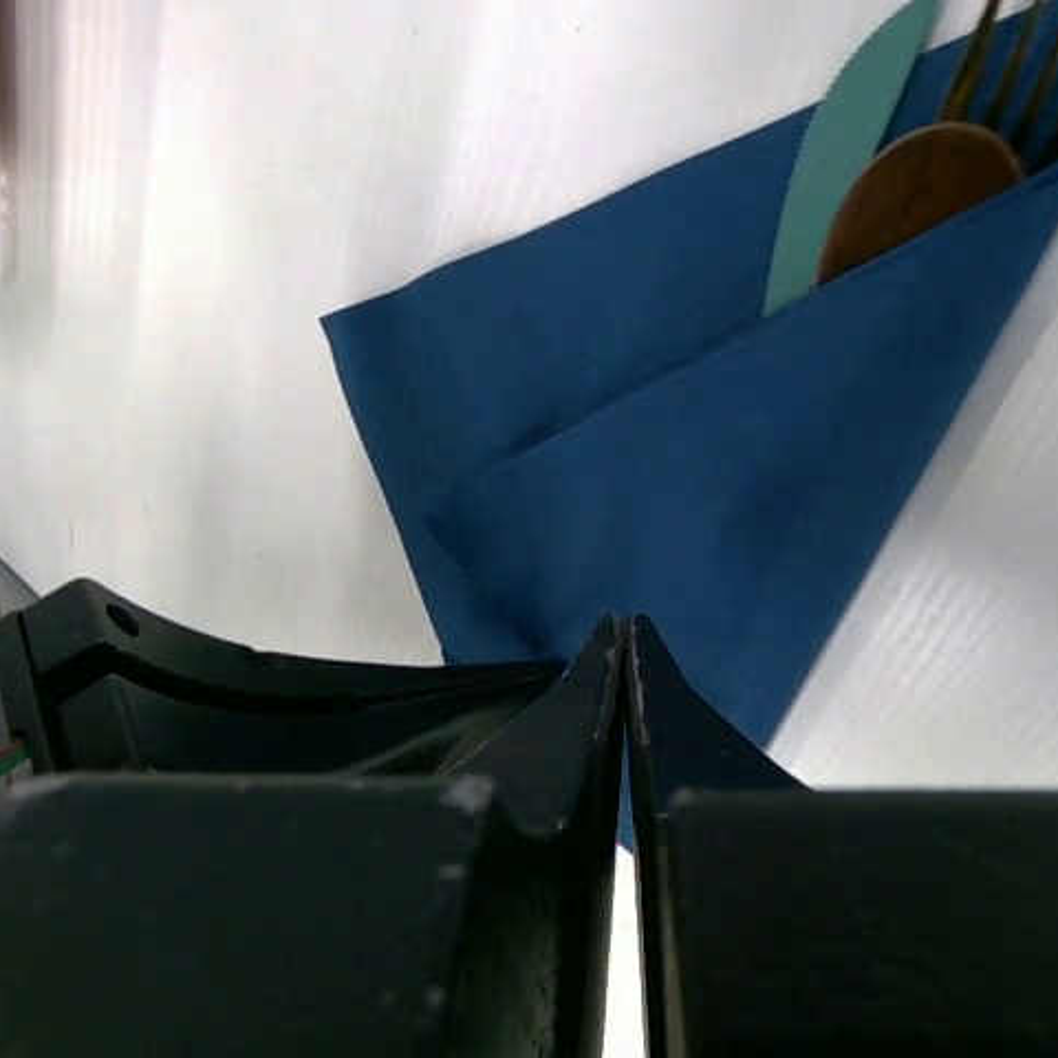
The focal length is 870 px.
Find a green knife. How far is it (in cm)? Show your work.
Pixel: (845, 131)
Endpoints: (805, 136), (867, 165)
Apparent size = √((867 - 805)² + (165 - 136)²) = 68 px
True size ≈ 1.3 cm
Distance from the camera = focal length · true size / apparent size = 870 · 1.3 / 68 = 16.6 cm
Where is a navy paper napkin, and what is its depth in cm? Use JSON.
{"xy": [596, 439], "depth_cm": 21.1}
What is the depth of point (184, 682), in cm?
16.6
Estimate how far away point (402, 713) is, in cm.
19.8
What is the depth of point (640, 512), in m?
0.211
